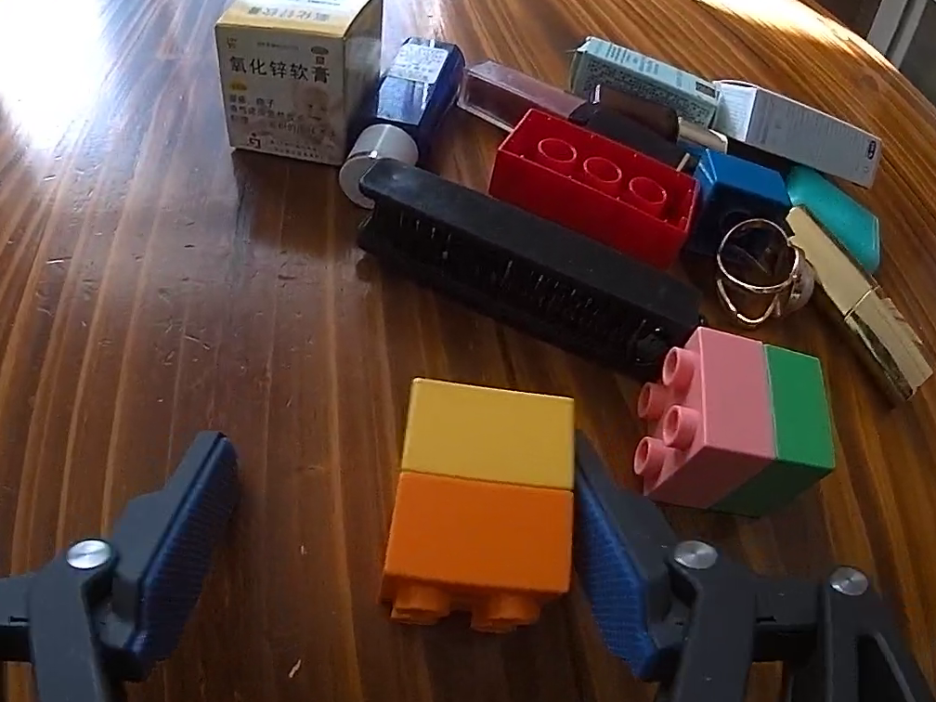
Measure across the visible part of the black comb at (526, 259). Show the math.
True size ≈ 2.9 cm
Edge pixels: (500, 320), (544, 220)
Size in the image = √((544 − 500)² + (320 − 220)²) = 109 px
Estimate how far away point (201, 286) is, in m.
0.157
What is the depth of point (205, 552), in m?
0.096
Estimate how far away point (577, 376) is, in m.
0.144
